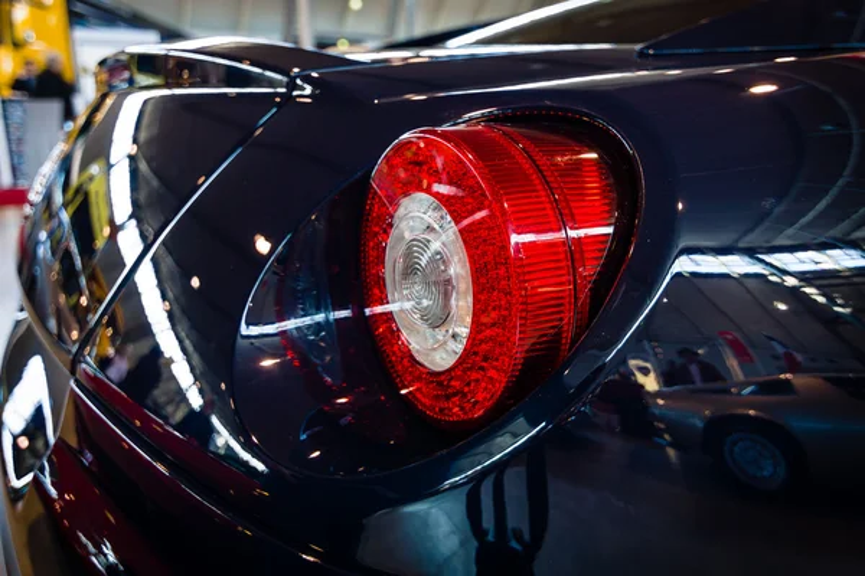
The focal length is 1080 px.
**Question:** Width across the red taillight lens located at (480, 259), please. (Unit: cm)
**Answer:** about 17.3 cm

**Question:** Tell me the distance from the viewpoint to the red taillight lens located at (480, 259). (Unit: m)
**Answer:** about 0.598 m

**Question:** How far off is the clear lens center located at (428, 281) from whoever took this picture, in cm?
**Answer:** about 62.8 cm

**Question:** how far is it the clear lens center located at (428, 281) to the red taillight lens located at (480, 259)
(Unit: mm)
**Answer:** about 44 mm

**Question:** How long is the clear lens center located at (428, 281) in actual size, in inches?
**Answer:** about 4.1 in

